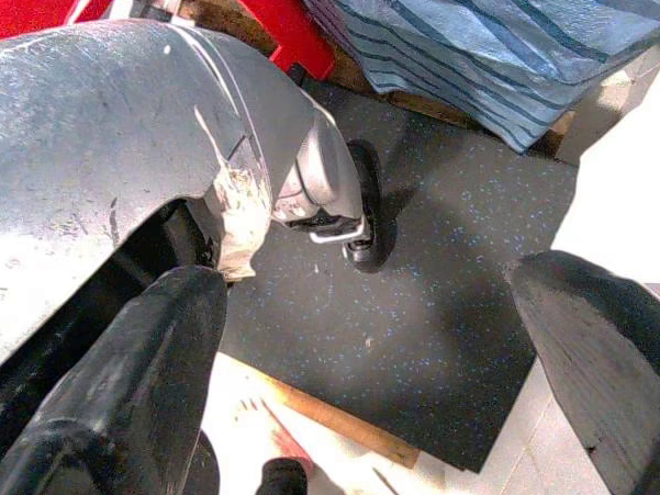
Query: Is the spot at pixel [364, 428] less than 0.5 meters away from where the picture was taken? Yes or no?
Result: no
Query: Could you figure out which of the spot at pixel [509, 171] and the spot at pixel [428, 488] is farther away?
Result: the spot at pixel [428, 488]
Query: Which sits further from the lens, the spot at pixel [468, 381] or the spot at pixel [614, 438]?
Result: the spot at pixel [468, 381]
